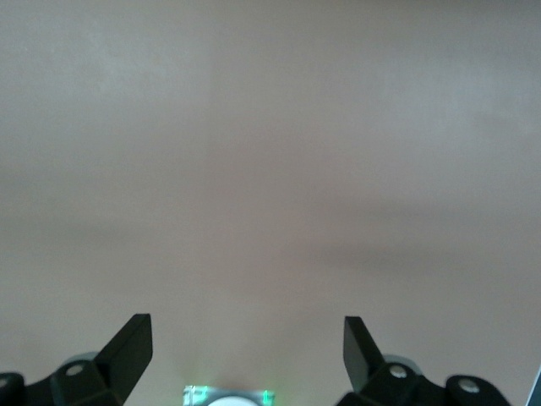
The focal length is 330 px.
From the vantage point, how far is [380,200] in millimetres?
606

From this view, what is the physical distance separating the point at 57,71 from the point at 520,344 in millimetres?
1039

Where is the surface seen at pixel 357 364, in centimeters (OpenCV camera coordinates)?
(3.3, 6.2, 12.5)

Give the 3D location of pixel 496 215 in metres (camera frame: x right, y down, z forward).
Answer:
(0.430, 0.021, 0.622)

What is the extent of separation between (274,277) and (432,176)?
352mm

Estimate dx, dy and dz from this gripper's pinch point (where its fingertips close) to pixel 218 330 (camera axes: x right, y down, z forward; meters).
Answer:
(-0.099, 0.195, 0.496)

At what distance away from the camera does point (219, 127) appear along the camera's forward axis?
0.565 metres

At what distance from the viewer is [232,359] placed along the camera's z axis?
0.678 meters

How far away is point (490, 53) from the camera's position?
552mm

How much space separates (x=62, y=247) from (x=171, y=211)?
0.719 feet

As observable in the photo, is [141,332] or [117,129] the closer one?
[141,332]

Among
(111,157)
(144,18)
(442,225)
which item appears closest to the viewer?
(144,18)

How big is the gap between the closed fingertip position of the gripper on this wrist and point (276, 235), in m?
0.452

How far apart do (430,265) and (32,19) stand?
81.8cm

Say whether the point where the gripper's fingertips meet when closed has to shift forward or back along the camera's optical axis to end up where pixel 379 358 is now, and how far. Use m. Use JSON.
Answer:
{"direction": "back", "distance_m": 0.050}

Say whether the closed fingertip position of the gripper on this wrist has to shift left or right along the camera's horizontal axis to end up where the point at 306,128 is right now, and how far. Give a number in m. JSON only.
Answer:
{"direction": "right", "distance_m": 0.070}

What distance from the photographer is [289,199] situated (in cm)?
59.9

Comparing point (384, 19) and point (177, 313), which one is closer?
point (384, 19)

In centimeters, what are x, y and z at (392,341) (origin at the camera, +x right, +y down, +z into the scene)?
(25.1, 28.7, 68.1)

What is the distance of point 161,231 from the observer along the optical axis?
60.6 cm

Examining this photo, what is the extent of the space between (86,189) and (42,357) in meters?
0.374

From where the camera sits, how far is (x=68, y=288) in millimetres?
627

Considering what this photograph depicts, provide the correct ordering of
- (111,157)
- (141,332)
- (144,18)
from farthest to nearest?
(111,157)
(144,18)
(141,332)

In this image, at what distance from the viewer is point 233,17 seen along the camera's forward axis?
1.722 ft

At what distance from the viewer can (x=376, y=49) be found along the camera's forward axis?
544 mm

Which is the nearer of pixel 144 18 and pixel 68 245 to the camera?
pixel 144 18

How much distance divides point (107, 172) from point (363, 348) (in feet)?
1.877
